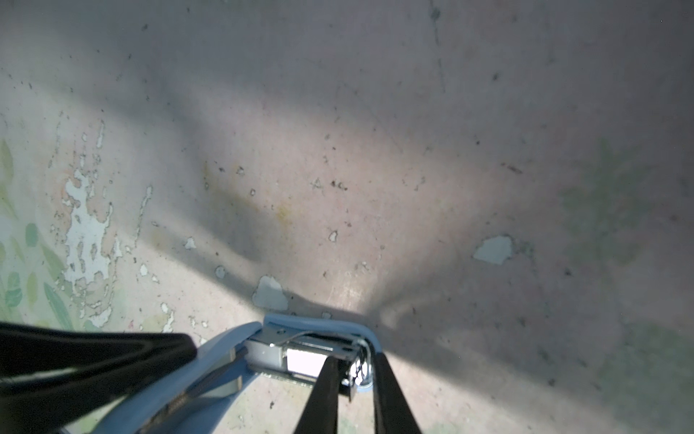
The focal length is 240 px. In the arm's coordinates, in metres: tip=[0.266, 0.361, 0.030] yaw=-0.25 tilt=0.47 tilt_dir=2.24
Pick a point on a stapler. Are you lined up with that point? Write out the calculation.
Stapler: pixel (225, 344)
Going straight down, the gripper lands at: (354, 359)
Error right in the image ≈ -0.044 m
Error up in the image ≈ 0.008 m
Image right, in the arm's axes = (cos(yaw), sin(yaw)) = (cos(-0.25), sin(-0.25)) = (0.969, -0.247)
Image up, in the arm's axes = (-sin(yaw), cos(yaw)) = (0.247, 0.969)
Move = error right · image right + error up · image up = -0.044 · (0.969, -0.247) + 0.008 · (0.247, 0.969) = (-0.041, 0.019) m
New position = tip + move = (0.266, 0.361) + (-0.041, 0.019) = (0.225, 0.380) m
Length of the move = √((-0.041)² + 0.019²) = 0.045 m
Lined up (within 0.02 m)? 0.045 ≥ 0.02, so no
